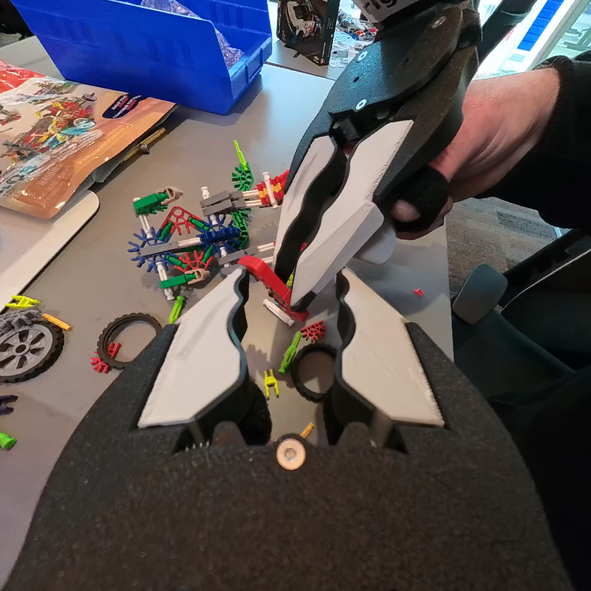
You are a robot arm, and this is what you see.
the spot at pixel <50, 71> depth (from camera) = 39.8 centimeters
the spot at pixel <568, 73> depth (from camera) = 14.7 centimeters
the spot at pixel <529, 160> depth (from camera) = 16.7 centimeters
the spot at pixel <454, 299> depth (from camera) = 69.8 centimeters
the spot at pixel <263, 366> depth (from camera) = 19.6 centimeters
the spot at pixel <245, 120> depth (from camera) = 38.1 centimeters
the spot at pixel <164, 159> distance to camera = 31.3 centimeters
